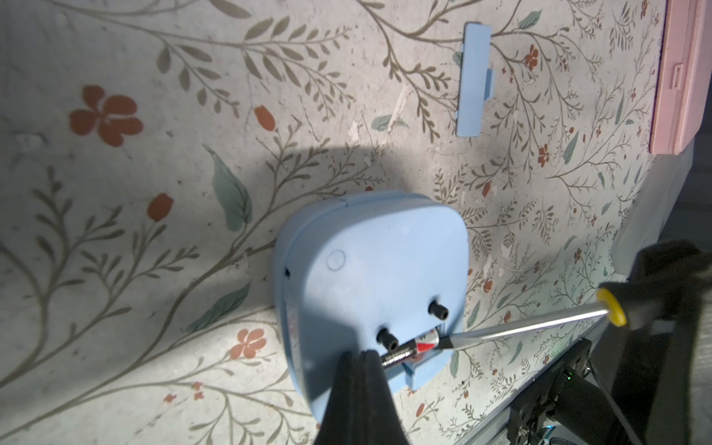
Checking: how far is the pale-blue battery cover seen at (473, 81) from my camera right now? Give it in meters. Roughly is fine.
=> 0.15
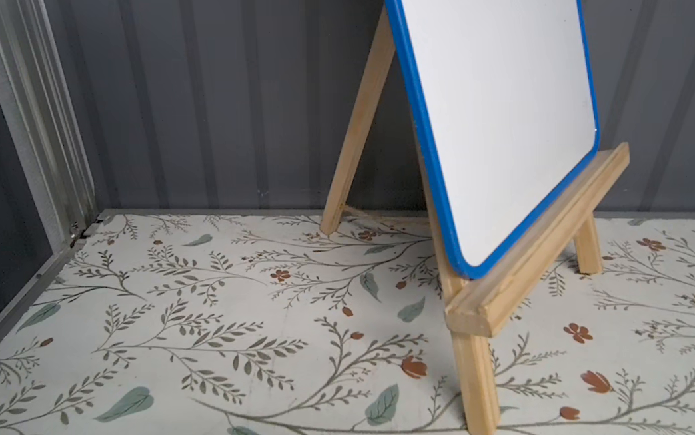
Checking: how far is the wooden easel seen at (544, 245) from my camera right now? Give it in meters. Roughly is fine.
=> 0.25
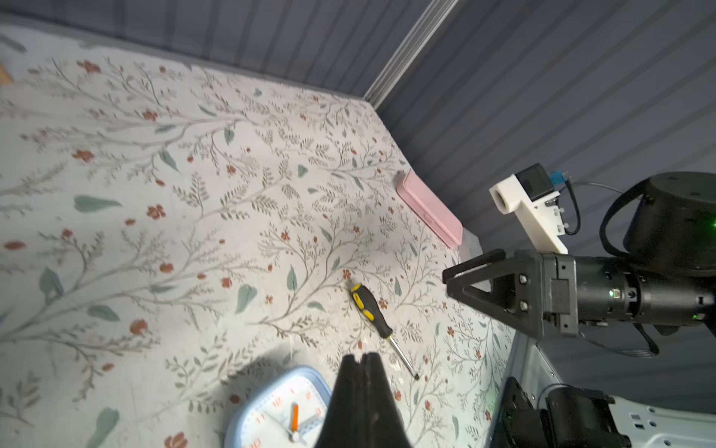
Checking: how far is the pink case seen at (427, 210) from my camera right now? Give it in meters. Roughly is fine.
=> 0.57
